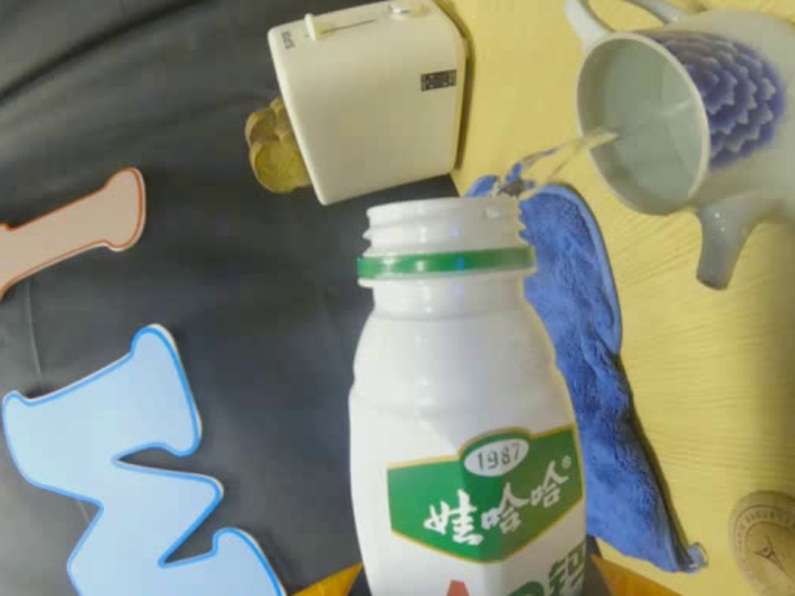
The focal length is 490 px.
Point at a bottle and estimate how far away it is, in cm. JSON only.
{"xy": [460, 438], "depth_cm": 8.6}
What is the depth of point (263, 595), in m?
0.422
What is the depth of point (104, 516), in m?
0.401
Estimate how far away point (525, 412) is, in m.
0.091
